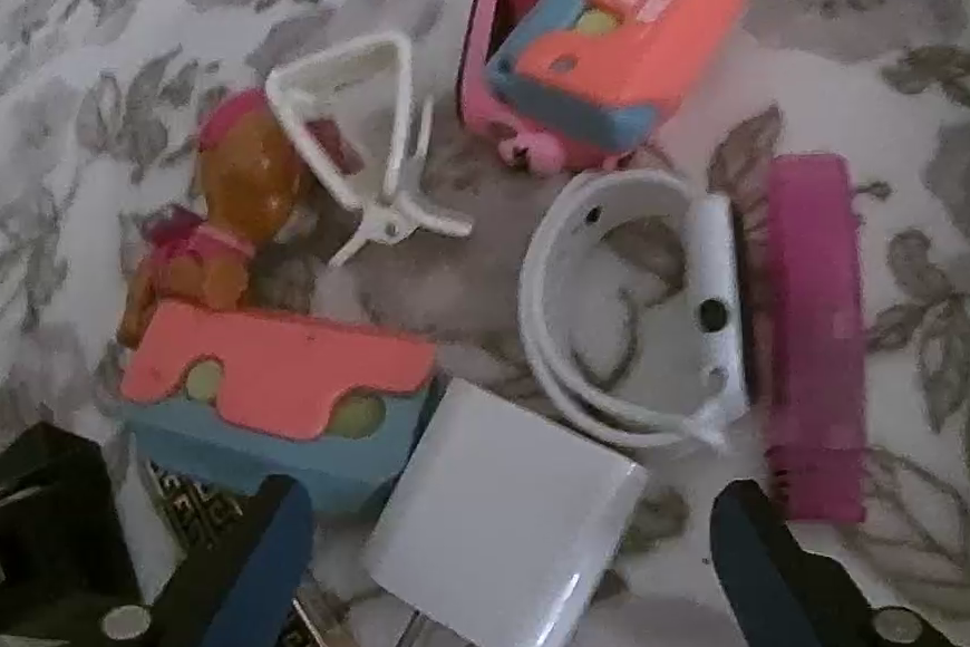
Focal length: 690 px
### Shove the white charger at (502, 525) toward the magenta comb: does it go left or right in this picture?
right

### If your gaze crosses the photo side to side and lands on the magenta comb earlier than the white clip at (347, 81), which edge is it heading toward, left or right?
left

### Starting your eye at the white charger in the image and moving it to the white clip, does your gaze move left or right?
left

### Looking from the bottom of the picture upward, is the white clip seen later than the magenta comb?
yes

